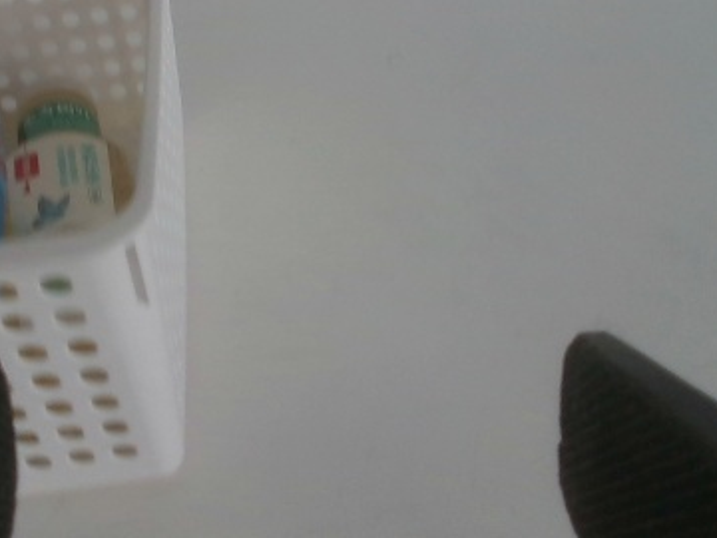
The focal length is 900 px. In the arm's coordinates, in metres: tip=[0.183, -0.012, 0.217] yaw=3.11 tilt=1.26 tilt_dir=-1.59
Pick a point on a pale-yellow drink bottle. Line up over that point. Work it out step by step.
Pale-yellow drink bottle: at (62, 162)
Where the gripper would land: below the picture
Error right in the picture ≈ -0.098 m
Error up in the picture ≈ 0.237 m
Picture right, in the arm's axes = (cos(yaw), sin(yaw)) = (cos(3.11), sin(3.11)) = (-1.000, 0.032)
Picture up, in the arm's axes = (-sin(yaw), cos(yaw)) = (-0.032, -1.000)
Move = error right · picture right + error up · picture up = -0.098 · (-1.000, 0.032) + 0.237 · (-0.032, -1.000) = (0.090, -0.240) m
New position = tip + move = (0.183, -0.012) + (0.090, -0.240) = (0.273, -0.252) m
Length of the move = √(0.090² + (-0.240)²) = 0.256 m
Already lined up (within 0.02 m)? 0.256 ≥ 0.02, so no
